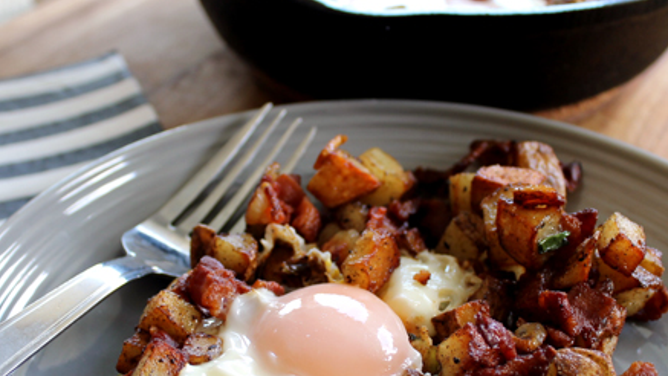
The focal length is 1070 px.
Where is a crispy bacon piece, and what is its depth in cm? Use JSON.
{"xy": [584, 314], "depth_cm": 30.1}
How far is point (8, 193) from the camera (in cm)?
39.3
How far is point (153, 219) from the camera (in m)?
0.35
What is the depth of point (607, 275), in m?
0.31
